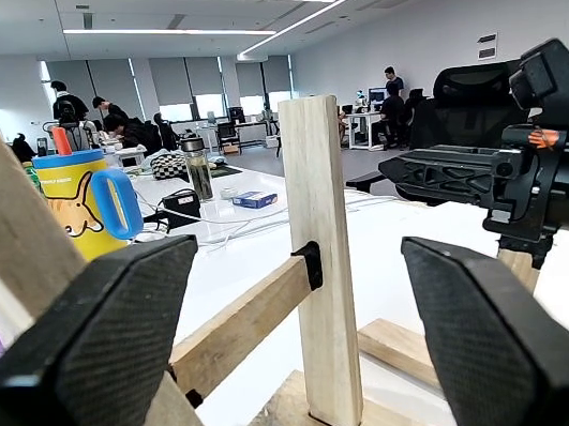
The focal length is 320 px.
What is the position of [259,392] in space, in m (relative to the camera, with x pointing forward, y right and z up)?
(0.279, -0.021, -0.156)

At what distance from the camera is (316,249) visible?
20.7cm

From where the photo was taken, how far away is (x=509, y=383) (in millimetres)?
51

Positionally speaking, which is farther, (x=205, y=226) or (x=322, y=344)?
(x=205, y=226)

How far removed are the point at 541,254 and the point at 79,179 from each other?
50.1 cm

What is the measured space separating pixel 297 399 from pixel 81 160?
40.1 cm

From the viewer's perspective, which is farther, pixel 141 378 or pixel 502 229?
pixel 502 229

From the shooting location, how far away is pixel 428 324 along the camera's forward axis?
81 millimetres

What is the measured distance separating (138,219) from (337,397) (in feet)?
1.191

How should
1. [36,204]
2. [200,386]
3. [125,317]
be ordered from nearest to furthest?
[125,317], [36,204], [200,386]

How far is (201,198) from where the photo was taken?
0.969 metres

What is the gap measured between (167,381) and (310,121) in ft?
0.524

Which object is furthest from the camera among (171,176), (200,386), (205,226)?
(171,176)

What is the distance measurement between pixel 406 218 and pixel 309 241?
1.583 feet

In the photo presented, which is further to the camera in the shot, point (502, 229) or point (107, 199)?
point (107, 199)

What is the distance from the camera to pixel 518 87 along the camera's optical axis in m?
0.201

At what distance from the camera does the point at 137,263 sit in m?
0.069

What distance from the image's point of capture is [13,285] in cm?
8.1

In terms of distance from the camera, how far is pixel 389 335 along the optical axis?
0.972 feet

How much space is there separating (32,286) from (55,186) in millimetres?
430

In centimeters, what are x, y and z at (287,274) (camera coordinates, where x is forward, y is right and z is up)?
(18.3, 0.2, -3.5)

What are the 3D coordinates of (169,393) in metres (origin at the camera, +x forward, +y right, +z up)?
(0.105, -0.037, -0.058)

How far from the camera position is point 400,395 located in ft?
0.845
